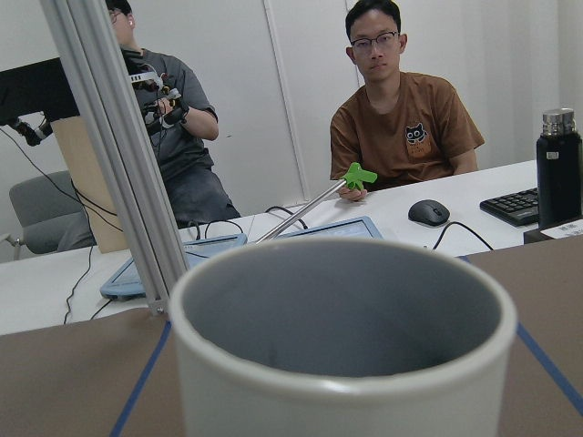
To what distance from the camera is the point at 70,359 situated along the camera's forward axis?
535 mm

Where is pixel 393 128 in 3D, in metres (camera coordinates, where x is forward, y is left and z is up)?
(1.458, -0.351, 0.306)

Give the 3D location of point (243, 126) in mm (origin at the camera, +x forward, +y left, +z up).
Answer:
(2388, 277, 517)

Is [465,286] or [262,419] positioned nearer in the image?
[262,419]

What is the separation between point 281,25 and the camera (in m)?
2.226

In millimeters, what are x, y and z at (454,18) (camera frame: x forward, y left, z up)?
(2225, -854, 1051)

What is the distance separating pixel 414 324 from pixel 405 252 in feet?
0.079

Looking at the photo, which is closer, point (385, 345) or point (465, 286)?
point (465, 286)

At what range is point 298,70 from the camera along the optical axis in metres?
2.302

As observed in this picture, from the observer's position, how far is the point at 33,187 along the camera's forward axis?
2.343 metres

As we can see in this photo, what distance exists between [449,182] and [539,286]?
0.762 m

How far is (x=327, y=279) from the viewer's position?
0.146 meters

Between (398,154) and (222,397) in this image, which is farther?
(398,154)

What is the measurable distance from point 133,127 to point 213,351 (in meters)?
0.471

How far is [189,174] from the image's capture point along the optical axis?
1.571 metres

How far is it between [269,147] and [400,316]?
2.336 m

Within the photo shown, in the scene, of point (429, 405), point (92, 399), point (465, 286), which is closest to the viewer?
point (429, 405)

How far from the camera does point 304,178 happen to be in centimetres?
249.8

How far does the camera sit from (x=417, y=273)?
13.6 centimetres

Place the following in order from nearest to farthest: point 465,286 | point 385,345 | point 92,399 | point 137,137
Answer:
point 465,286 < point 385,345 < point 92,399 < point 137,137

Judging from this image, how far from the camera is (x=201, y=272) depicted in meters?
0.127

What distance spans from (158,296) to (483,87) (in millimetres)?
2309

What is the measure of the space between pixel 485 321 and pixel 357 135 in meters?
1.440
